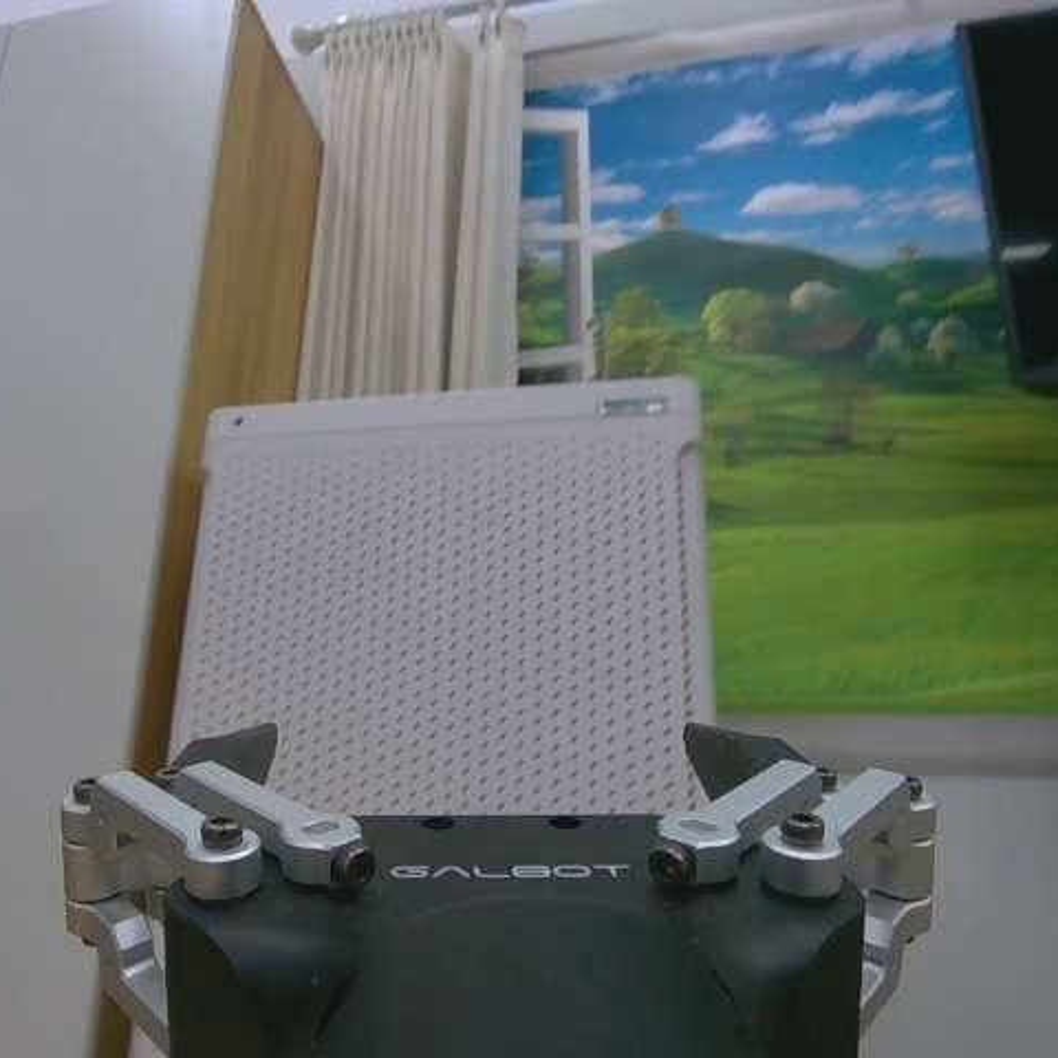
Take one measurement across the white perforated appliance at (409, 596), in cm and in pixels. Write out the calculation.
True span ≈ 54.4 cm
Edge pixels: (192, 596), (706, 596)
Span in pixels = 706 − 192 = 514 px
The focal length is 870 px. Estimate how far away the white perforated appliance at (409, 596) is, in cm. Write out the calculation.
Distance = focal length × true span ÷ span in pixels = 870 × 54.4 ÷ 514 = 92.1 cm
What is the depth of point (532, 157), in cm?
168.2
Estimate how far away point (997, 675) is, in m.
1.222
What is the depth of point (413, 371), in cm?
141.9
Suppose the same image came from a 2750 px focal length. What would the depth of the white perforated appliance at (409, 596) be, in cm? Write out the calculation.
Distance = focal length × true span ÷ span in pixels = 2750 × 54.4 ÷ 514 = 291.1 cm
